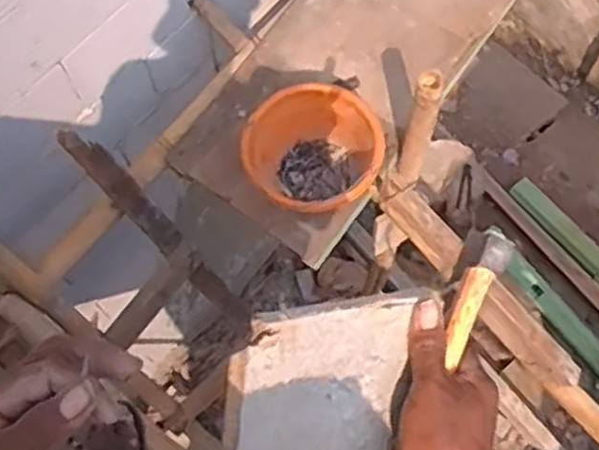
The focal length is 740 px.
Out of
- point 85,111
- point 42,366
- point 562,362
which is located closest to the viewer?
point 42,366

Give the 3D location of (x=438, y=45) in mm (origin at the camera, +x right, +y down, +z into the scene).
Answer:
(318, -410, 1675)

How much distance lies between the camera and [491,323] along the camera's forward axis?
1.560 meters

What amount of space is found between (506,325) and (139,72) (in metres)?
1.117

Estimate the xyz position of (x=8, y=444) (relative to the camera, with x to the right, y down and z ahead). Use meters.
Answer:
(-0.158, 0.119, 0.411)

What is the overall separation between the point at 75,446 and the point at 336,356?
6.43 inches

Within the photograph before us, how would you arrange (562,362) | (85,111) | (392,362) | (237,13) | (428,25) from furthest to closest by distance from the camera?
(237,13) → (85,111) → (428,25) → (562,362) → (392,362)

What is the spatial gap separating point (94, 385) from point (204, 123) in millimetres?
1314

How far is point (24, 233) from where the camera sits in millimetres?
1912

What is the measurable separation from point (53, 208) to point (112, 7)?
0.567m

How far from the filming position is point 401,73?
1691mm

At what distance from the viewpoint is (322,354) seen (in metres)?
0.467

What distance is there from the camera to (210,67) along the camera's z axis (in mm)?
2187

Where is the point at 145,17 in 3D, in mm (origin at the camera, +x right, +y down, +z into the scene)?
(-381, -513, 1798)

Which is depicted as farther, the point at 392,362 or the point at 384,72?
the point at 384,72

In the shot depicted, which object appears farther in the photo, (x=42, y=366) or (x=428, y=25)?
(x=428, y=25)

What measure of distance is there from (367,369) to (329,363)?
1.35 inches

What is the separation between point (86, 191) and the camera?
200.6 cm

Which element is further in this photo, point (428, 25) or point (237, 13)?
point (237, 13)

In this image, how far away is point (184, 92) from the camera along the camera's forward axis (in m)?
2.163

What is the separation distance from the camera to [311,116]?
5.029 ft

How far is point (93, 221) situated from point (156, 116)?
0.603 m

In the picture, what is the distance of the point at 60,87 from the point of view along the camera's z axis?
170.6 cm
